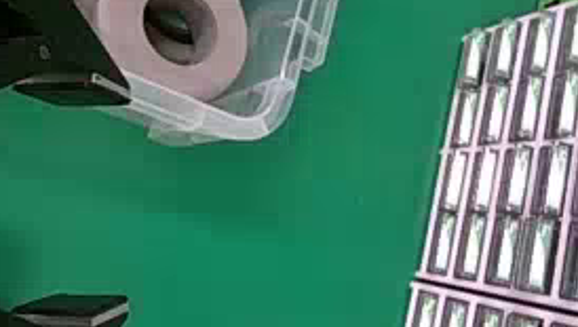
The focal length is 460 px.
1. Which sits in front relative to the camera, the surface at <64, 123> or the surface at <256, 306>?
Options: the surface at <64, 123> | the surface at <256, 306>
the surface at <64, 123>
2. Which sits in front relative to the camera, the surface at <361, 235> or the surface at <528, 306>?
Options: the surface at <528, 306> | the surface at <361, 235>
the surface at <528, 306>
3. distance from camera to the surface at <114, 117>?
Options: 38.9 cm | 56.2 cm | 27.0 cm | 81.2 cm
38.9 cm
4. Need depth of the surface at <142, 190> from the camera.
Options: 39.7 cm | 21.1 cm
39.7 cm
